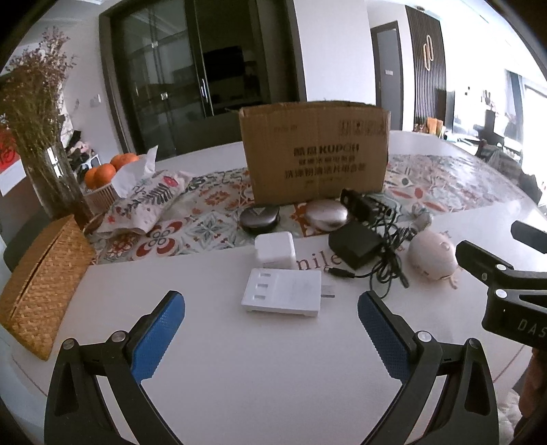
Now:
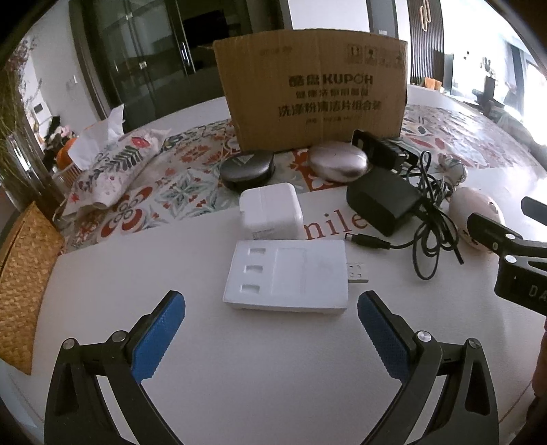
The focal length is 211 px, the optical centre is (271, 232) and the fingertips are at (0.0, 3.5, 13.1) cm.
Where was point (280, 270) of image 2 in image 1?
[279, 287]
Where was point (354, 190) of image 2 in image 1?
[333, 237]
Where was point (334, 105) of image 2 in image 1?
[327, 169]
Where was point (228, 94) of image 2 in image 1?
[249, 160]
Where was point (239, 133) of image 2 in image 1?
[254, 189]
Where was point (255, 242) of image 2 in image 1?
[264, 270]
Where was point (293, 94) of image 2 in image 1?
[297, 162]
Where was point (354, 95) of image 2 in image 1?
[343, 161]
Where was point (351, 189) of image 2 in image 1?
[331, 237]
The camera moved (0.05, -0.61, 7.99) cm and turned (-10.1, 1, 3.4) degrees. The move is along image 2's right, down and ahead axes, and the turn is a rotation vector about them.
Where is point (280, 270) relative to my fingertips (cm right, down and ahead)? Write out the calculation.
In image 1: (279, 287)
Lens distortion: too large to triangulate
Depth by eye ≈ 12.7 cm
Right of the camera = (x − centre x) × depth ÷ focal length = (280 − 271) × 12.7 ÷ 211 = 0.5 cm
Down from the camera = (y − centre y) × depth ÷ focal length = (270 − 232) × 12.7 ÷ 211 = 2.3 cm
From the fingertips = (right, down, depth) − fingertips = (0.5, 2.3, 12.7) − (0.0, 3.5, 13.1) = (0.5, -1.2, -0.4) cm
Is that point where the fingertips would close? maybe
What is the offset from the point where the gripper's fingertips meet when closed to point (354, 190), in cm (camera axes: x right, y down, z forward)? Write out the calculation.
In image 1: (333, 237)
Lens distortion: too large to triangulate
Depth by eye ≈ 15.3 cm
Right of the camera ≈ 6.5 cm
Down from the camera ≈ -3.3 cm
From the fingertips = (right, down, depth) − fingertips = (6.5, -3.3, 15.3) − (0.0, 3.5, 13.1) = (6.5, -6.8, 2.2) cm
Is that point where the fingertips would close? no
